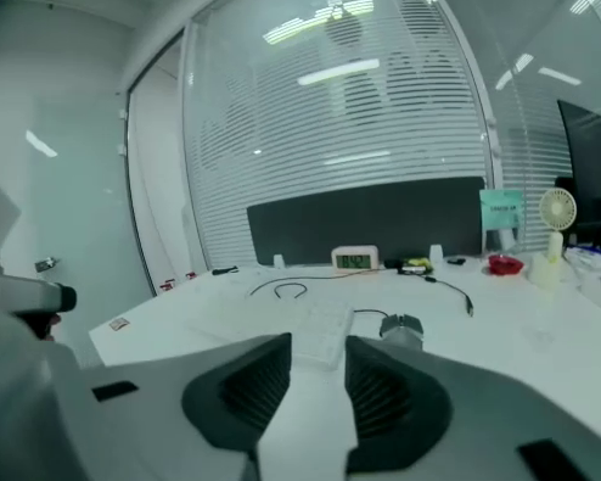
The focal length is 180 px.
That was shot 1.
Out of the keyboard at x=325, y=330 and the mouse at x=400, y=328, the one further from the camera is the keyboard.
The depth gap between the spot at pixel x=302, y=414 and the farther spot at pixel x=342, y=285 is 31cm.
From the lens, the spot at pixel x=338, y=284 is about 48cm away.
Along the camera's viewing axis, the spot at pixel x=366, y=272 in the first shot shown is 51cm out.
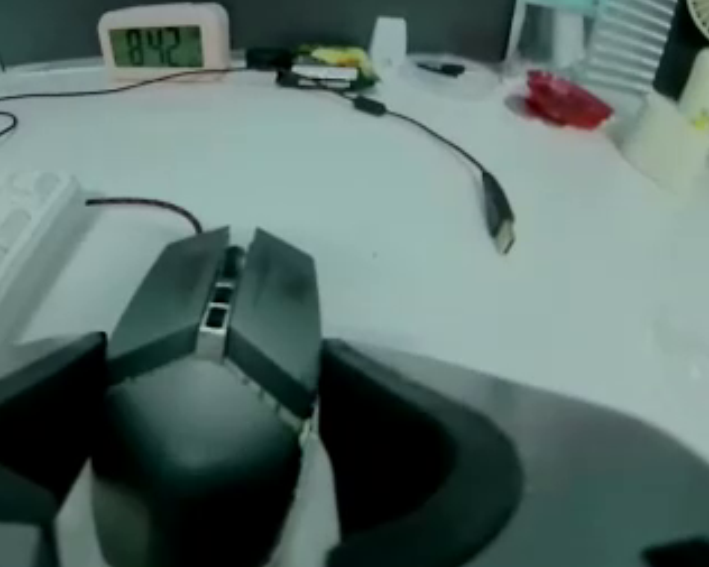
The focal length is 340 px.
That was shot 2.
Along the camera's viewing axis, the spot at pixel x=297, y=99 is 27cm out.
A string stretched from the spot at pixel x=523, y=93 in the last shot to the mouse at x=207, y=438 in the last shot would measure 43cm.
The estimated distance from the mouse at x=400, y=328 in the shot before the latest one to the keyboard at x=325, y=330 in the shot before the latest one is 11cm.
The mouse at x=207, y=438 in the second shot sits 9cm from the camera.
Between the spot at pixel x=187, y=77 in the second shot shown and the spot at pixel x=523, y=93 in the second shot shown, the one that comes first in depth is the spot at pixel x=187, y=77 in the second shot shown.
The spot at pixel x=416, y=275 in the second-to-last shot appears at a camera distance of 43cm.
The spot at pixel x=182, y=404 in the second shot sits 9cm from the camera.
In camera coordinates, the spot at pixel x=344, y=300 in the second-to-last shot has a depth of 40cm.
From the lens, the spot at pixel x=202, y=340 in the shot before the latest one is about 32cm away.
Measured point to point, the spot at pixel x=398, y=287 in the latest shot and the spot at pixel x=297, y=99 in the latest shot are 20cm apart.
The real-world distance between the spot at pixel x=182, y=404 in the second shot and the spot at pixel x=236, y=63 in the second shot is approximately 35cm.
